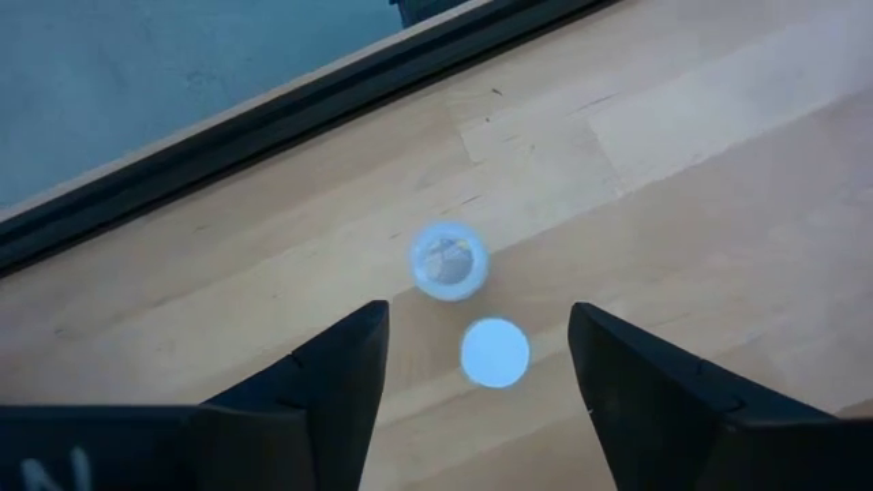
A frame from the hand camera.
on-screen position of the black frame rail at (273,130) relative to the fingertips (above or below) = above
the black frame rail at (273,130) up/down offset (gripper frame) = 3.5 cm up
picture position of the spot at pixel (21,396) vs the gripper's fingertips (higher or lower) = lower
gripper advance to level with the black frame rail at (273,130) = 14.6 cm
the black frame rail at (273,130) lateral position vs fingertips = 10.0 cm to the left
